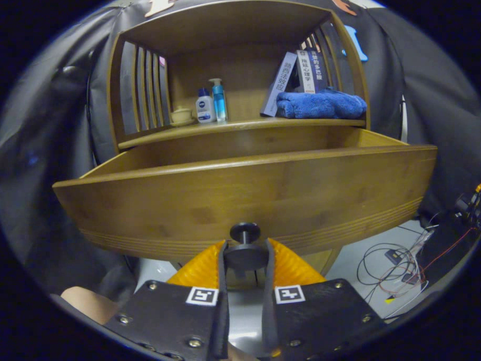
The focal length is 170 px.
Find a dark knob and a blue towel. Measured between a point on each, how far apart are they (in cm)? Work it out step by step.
Dark knob: at (245, 232), depth ≈ 14.7 cm
Blue towel: at (329, 104), depth ≈ 26.4 cm
Gap across the image ≈ 25.9 cm
Depth gap = 26.4 − 14.7 = 11.7 cm
Straight-line distance = √(gap across the image² + depth gap²) = √(25.9² + 11.7²) = 28.4 cm
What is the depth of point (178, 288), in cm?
6.2
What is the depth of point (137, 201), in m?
0.14
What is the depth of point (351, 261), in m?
0.34
